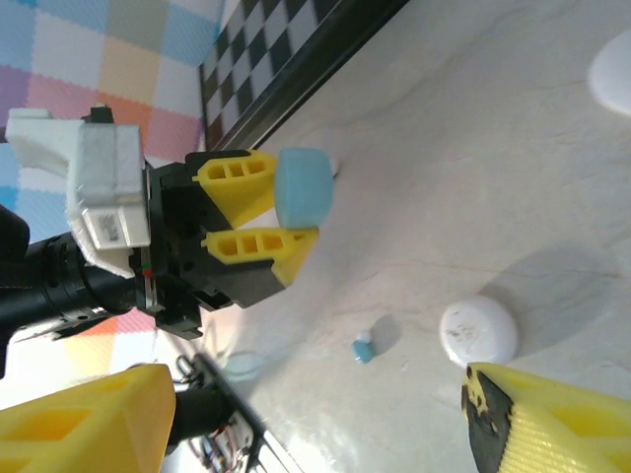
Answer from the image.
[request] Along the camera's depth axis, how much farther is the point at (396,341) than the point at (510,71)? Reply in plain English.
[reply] The range offset of the point at (396,341) beyond the point at (510,71) is 5.7 centimeters.
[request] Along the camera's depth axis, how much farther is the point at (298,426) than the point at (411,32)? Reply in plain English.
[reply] The range offset of the point at (298,426) beyond the point at (411,32) is 7.8 centimeters.
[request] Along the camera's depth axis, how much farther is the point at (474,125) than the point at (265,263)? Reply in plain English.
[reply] The range offset of the point at (474,125) beyond the point at (265,263) is 7.8 centimeters.
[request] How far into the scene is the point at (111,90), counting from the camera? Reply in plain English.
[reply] Along the camera's viewing axis, the point at (111,90) is 63.6 centimeters out.
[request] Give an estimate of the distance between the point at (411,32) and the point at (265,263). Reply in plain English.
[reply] The 3D distance between the point at (411,32) and the point at (265,263) comes to 25.5 centimeters.
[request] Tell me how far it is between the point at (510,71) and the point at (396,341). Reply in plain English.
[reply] distance from the point at (510,71) to the point at (396,341) is roughly 21.7 centimeters
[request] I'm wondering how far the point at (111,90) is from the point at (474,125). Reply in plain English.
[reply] Straight-line distance, the point at (474,125) to the point at (111,90): 59.5 centimeters.
